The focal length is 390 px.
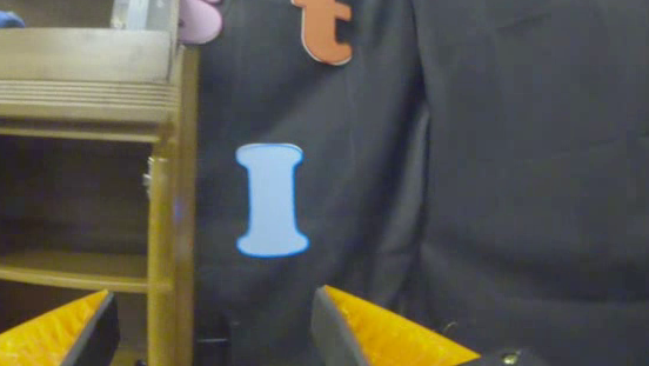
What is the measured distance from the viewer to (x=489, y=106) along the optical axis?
978 mm

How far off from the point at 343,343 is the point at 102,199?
846mm

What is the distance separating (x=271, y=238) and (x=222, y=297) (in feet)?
0.67

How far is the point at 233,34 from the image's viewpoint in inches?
37.49

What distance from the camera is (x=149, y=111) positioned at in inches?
17.12

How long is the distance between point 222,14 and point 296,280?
854 mm

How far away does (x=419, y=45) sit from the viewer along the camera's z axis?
1.21 m

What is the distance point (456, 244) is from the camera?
1001mm

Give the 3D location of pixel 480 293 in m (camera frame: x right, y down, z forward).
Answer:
(0.429, 0.331, 0.909)

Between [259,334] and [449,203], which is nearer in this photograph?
[259,334]

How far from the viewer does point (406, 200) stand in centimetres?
109.4

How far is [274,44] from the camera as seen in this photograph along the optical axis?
1003mm

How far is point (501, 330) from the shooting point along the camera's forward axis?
2.721 ft

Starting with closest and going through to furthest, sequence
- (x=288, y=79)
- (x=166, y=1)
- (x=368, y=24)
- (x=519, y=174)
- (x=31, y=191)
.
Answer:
(x=166, y=1) < (x=31, y=191) < (x=519, y=174) < (x=288, y=79) < (x=368, y=24)

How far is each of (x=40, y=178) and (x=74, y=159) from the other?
0.10 metres

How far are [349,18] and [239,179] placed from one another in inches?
28.00

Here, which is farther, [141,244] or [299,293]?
[299,293]

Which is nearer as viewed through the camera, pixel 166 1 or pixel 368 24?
pixel 166 1

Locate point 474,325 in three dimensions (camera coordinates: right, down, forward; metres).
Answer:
(0.425, 0.428, 0.897)

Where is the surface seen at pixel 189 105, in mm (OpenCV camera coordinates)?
(-75, -49, 197)

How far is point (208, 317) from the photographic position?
0.85 meters

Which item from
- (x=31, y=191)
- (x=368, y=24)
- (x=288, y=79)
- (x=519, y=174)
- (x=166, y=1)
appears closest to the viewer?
(x=166, y=1)
